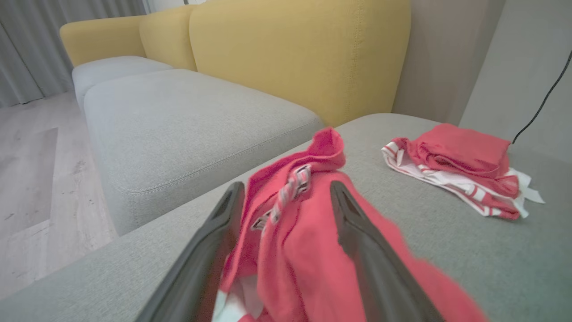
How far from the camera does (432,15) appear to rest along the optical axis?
2.041 ft

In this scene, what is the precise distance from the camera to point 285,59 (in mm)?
724

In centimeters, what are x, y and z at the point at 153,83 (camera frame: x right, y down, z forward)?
(-54.9, -36.0, 89.0)

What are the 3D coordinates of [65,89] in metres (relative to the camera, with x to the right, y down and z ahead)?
(-2.540, -0.931, 2.389)

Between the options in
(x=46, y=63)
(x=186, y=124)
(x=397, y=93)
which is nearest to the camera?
(x=186, y=124)

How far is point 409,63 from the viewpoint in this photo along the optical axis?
0.722m

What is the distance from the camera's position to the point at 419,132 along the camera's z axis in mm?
452

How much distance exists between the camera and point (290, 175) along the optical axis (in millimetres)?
132

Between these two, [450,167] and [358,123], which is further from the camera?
[358,123]

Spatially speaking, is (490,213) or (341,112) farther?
(341,112)

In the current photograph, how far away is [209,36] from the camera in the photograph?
107.0 cm

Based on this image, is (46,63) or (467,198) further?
(46,63)

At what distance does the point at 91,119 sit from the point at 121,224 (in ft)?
1.781

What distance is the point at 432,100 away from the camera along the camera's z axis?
2.399 feet

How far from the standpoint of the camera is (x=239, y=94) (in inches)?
28.62

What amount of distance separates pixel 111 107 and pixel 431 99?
1.066 m

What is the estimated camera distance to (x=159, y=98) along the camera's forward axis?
0.705 meters

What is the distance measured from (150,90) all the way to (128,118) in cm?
26.1

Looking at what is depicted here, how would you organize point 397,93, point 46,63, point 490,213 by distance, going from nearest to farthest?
point 490,213 < point 397,93 < point 46,63

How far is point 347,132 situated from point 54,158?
156.4 cm

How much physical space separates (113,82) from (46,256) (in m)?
0.754

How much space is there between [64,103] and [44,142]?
1050 millimetres

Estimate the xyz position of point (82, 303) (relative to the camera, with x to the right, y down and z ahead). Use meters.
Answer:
(-0.182, 0.119, 0.185)
